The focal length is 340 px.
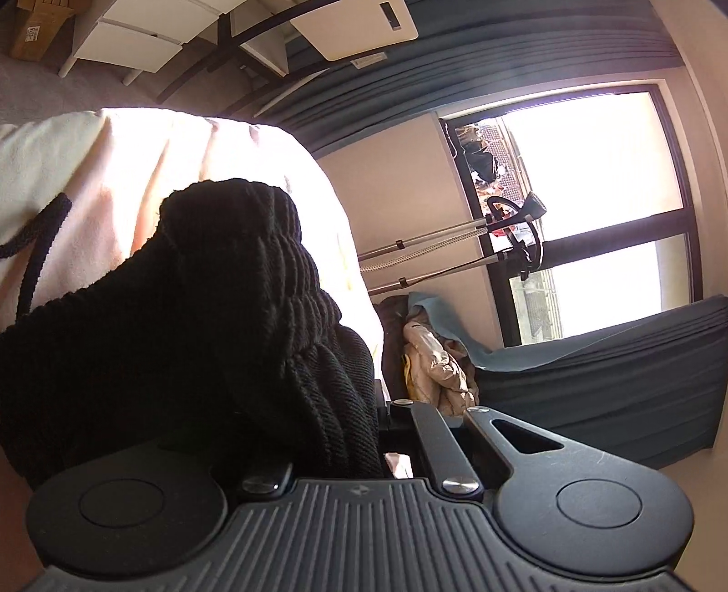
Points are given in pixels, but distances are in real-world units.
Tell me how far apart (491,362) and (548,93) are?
4.640ft

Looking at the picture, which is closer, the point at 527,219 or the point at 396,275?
the point at 527,219

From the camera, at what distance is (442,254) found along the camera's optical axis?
5.275 ft

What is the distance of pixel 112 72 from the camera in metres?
0.688

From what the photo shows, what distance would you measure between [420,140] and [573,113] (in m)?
0.903

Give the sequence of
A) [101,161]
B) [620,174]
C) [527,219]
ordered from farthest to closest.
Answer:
[620,174] > [527,219] > [101,161]

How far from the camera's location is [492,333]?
1.671 meters

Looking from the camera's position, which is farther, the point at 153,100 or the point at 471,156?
the point at 471,156

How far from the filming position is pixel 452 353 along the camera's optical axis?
1480 millimetres

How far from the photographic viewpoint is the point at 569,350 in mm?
1447

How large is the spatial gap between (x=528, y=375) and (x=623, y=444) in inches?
35.88

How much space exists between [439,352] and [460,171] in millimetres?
880

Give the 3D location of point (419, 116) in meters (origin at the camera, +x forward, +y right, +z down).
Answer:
(1.459, 0.288, -0.910)

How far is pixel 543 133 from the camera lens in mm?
1461

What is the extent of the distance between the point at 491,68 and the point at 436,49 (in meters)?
0.275

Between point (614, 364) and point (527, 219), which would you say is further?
point (614, 364)

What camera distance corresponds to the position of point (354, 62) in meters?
1.265

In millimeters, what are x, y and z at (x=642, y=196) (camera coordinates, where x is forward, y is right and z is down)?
(1339, 1575, -606)

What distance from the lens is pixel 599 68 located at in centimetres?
103.8

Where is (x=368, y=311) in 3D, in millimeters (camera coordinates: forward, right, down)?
(503, 12, 9)

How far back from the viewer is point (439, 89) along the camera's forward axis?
1.305m

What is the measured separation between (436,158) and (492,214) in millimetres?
426

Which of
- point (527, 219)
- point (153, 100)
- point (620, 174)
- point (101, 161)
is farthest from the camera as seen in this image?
point (620, 174)
